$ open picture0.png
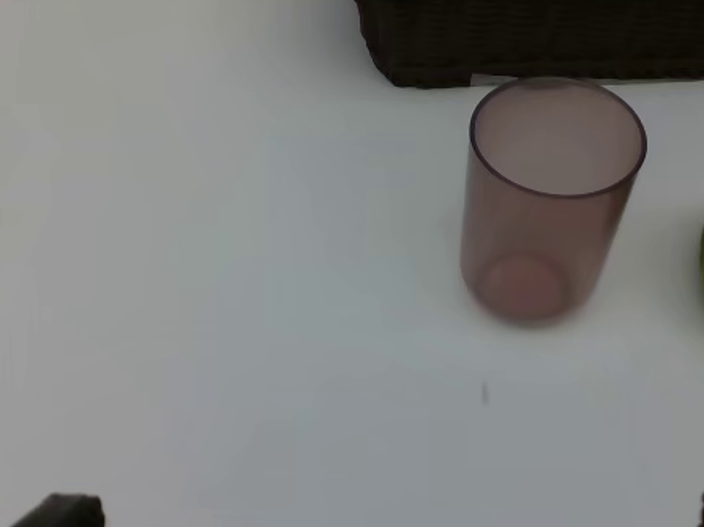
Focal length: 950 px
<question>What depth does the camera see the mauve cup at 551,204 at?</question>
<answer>The estimated depth of the mauve cup at 551,204 from the camera is 35.7 cm.</answer>
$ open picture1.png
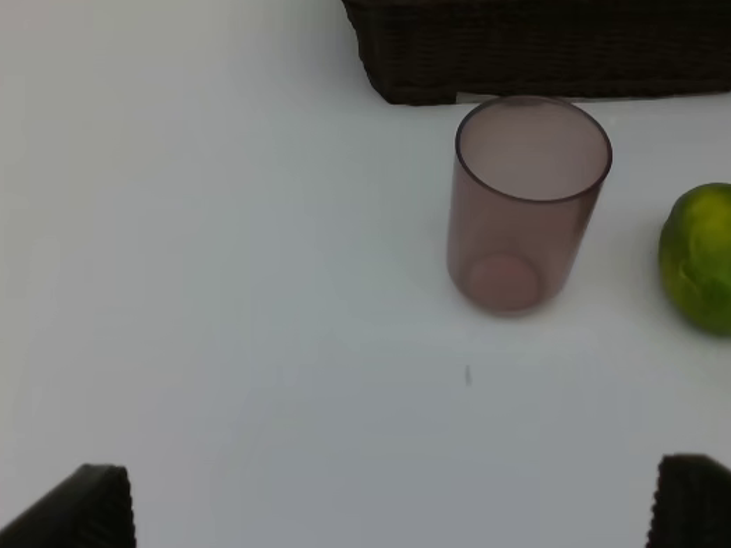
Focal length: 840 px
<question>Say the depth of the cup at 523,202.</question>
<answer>The cup at 523,202 is at a depth of 35.5 cm.</answer>
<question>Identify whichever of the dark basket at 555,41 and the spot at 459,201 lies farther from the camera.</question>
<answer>When the dark basket at 555,41 and the spot at 459,201 are compared by camera distance, the farther is the dark basket at 555,41.</answer>
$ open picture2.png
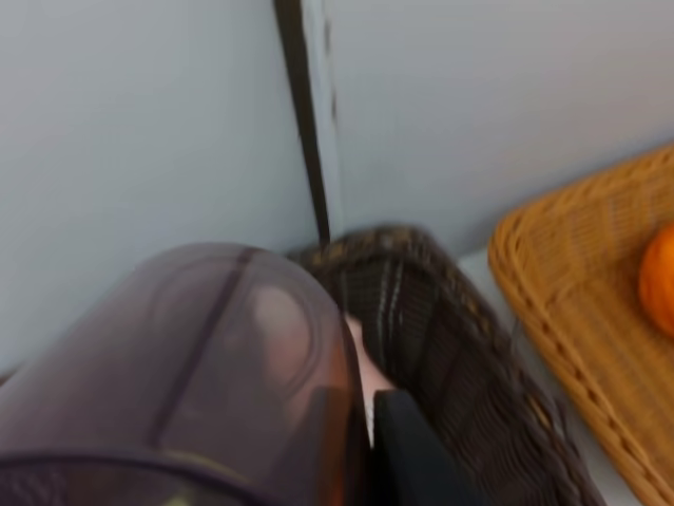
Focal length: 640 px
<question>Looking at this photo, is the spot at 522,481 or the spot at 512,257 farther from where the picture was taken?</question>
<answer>Looking at the spot at 522,481 and the spot at 512,257, the one further back is the spot at 512,257.</answer>
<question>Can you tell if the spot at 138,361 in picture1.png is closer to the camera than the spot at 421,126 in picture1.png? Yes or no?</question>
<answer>yes</answer>
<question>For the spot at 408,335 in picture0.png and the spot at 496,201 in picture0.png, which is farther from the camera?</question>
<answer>Of the spot at 408,335 in picture0.png and the spot at 496,201 in picture0.png, the one farther from the camera is the spot at 408,335 in picture0.png.</answer>
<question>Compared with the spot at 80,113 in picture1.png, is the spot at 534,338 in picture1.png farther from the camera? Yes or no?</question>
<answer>no</answer>
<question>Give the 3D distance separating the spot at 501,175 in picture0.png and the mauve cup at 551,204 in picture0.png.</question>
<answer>In the real scene, the spot at 501,175 in picture0.png and the mauve cup at 551,204 in picture0.png are separated by 2.2 cm, point to point.</answer>
